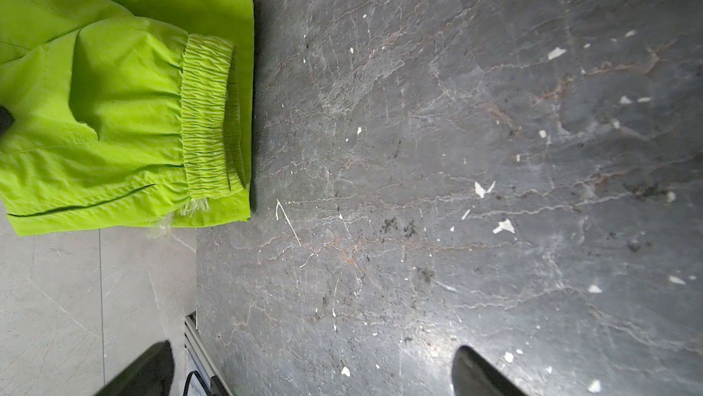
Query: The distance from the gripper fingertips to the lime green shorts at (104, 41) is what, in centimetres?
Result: 32
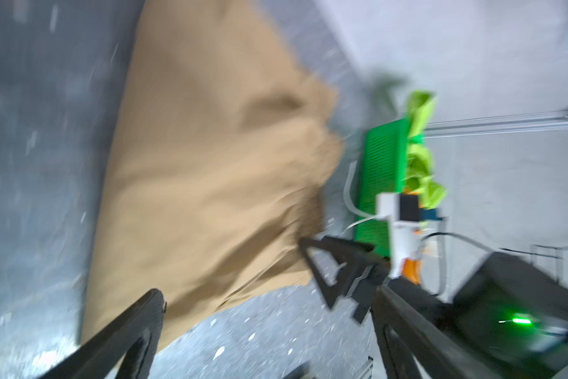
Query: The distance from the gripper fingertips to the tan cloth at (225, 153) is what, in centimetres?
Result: 13
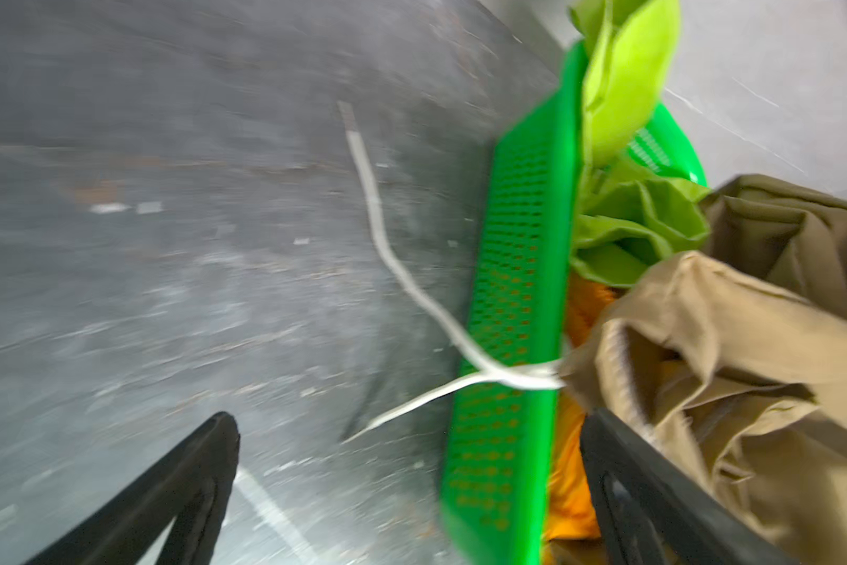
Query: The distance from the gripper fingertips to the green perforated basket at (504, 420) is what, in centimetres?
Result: 12
